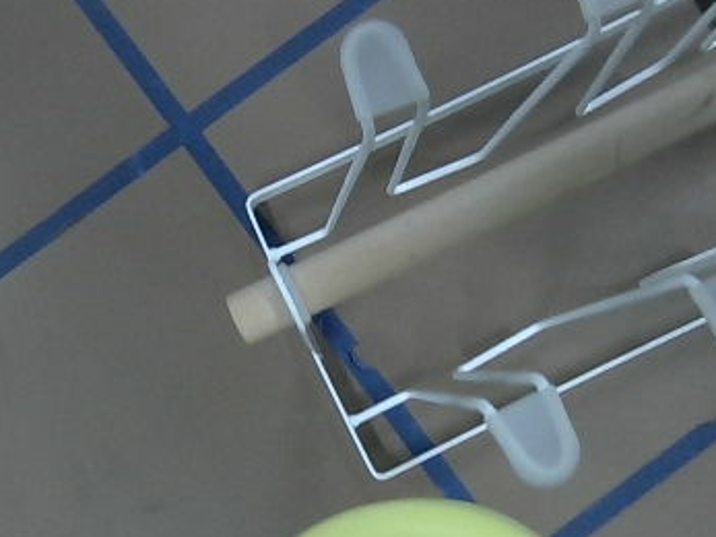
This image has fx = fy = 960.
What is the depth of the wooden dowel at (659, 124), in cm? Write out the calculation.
Physical size ≈ 1.3 cm
Edges: (646, 96), (669, 144)
Size in pixels = √((669 - 646)² + (144 - 96)²) = 53 px
Distance from the camera = focal length × physical size / size in pixels = 960 × 1.3 / 53 = 23.5 cm
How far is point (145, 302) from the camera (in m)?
0.412
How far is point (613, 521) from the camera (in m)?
0.407
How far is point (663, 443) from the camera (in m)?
0.407
